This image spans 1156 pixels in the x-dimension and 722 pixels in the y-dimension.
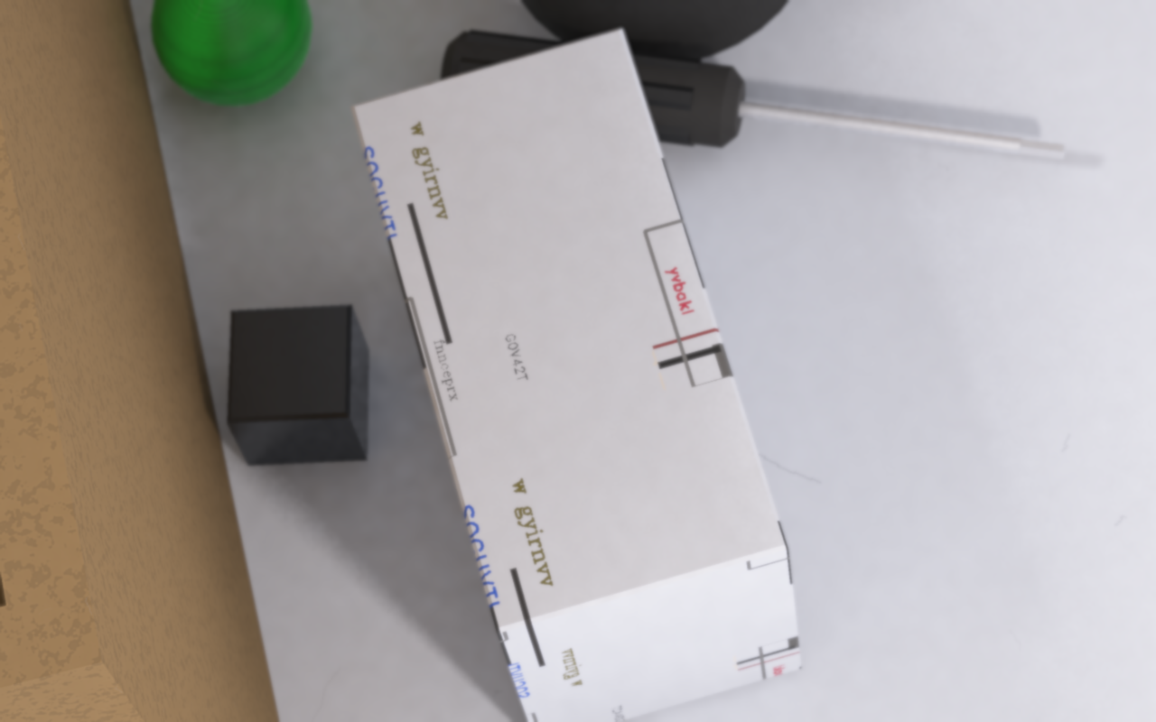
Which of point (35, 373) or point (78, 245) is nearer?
point (35, 373)

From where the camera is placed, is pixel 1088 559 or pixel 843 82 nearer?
pixel 1088 559

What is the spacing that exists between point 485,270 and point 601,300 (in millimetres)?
25

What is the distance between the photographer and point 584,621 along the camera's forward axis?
2.170ft

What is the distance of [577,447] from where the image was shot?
0.668m

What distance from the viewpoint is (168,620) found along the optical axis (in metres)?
0.592

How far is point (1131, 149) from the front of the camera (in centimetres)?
76.7

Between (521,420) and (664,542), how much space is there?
0.129 feet

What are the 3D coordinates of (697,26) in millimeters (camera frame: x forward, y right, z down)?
(772, 28, -77)

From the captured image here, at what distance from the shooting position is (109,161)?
0.680 metres

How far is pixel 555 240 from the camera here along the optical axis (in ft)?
2.252

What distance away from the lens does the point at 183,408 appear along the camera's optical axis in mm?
700

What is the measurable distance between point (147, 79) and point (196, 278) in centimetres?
5.5

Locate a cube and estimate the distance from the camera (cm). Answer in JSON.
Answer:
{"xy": [298, 385], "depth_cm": 73.3}

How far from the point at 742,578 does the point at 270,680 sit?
12.5cm

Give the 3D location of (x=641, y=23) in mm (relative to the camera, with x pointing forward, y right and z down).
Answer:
(769, 15, -77)

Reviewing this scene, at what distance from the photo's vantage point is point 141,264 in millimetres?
689

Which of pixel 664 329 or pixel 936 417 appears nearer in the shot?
pixel 664 329
